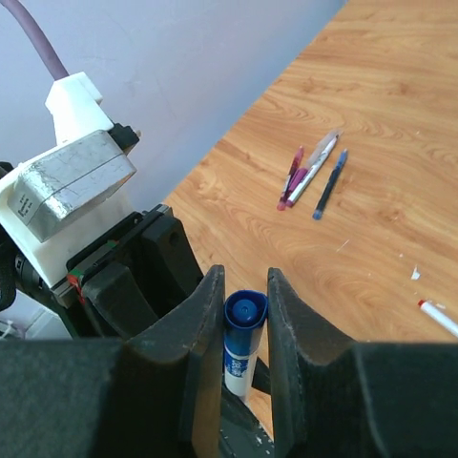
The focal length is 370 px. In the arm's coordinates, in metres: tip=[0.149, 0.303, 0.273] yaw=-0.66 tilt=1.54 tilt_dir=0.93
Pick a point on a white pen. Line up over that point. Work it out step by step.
White pen: at (427, 307)
Spot straight below the gripper: (391, 409)
Error right in the image ≈ 0.055 m
Error up in the image ≈ 0.084 m
Image right, in the arm's axes = (cos(yaw), sin(yaw)) = (cos(-0.66), sin(-0.66)) = (0.790, -0.613)
Image up, in the arm's axes = (-sin(yaw), cos(yaw)) = (0.613, 0.790)
Move = error right * image right + error up * image up = 0.055 * (0.790, -0.613) + 0.084 * (0.613, 0.790) = (0.095, 0.033) m
Target = tip + move = (0.149, 0.303) + (0.095, 0.033) = (0.244, 0.336) m
Distance to move = sqrt(0.095^2 + 0.033^2) = 0.101 m
Lined up before the move (within 0.02 m)? 0.101 >= 0.02, so no
